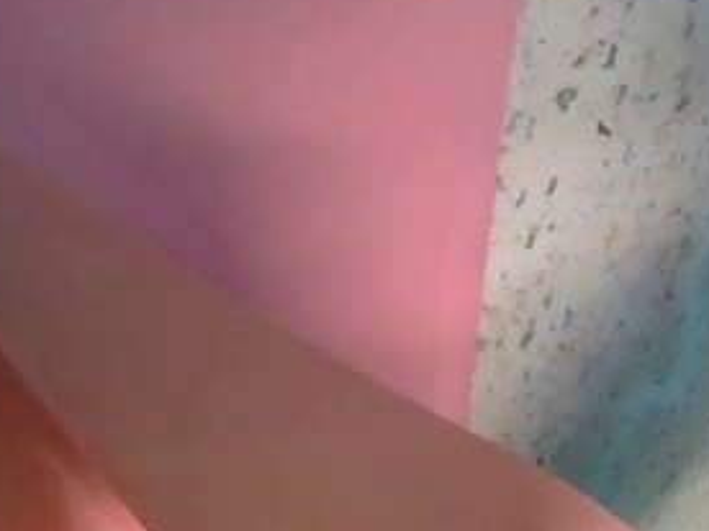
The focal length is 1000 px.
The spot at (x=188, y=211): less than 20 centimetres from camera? Yes.
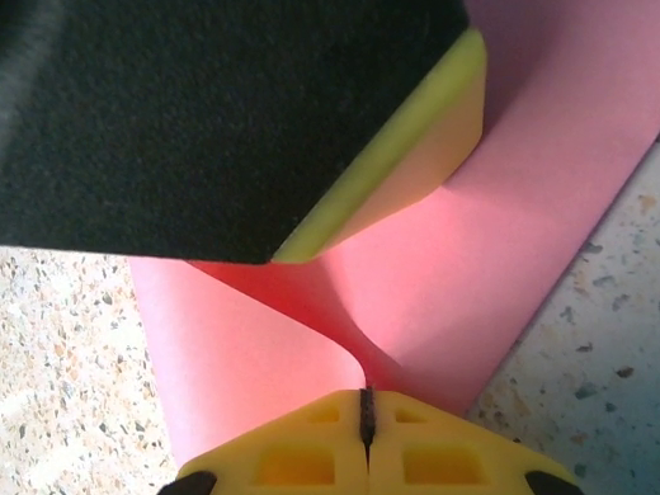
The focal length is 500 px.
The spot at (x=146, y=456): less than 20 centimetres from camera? Yes.
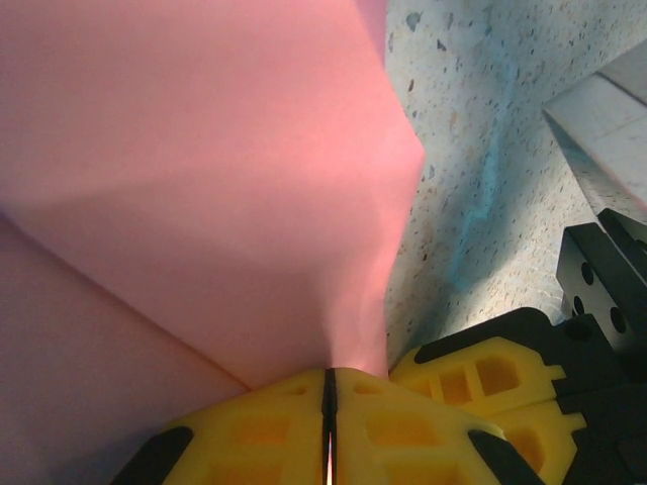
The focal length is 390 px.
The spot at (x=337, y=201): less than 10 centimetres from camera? Yes.
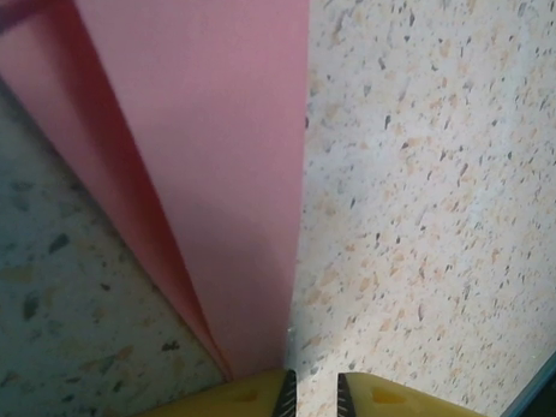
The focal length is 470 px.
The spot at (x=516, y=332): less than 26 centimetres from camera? Yes.
